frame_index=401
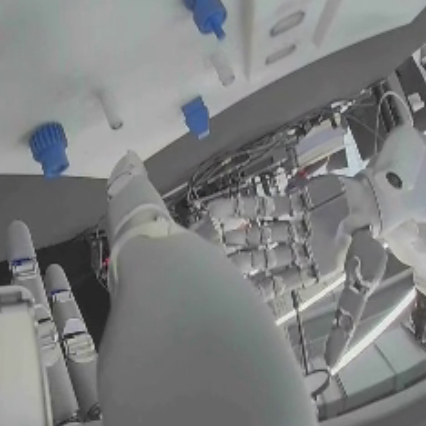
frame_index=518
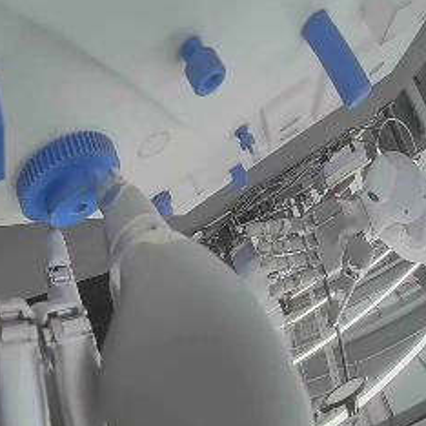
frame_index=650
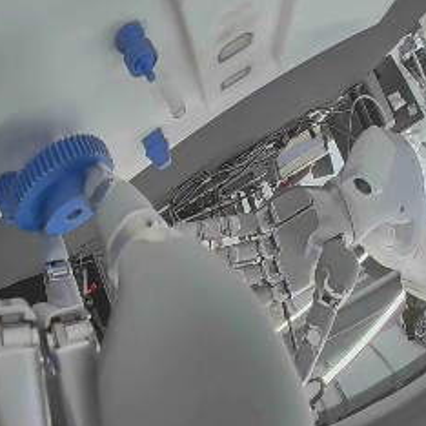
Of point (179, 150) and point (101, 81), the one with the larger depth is point (179, 150).
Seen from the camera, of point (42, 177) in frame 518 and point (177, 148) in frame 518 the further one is point (177, 148) in frame 518.
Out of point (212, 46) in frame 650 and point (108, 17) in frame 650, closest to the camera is point (108, 17) in frame 650.
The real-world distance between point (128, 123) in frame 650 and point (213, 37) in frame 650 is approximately 7.6cm.
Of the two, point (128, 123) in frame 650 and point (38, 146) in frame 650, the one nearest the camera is point (38, 146) in frame 650.
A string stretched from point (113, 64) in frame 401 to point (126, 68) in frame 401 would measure 1.0cm.
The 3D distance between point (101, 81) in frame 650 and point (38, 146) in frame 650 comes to 4.7cm.
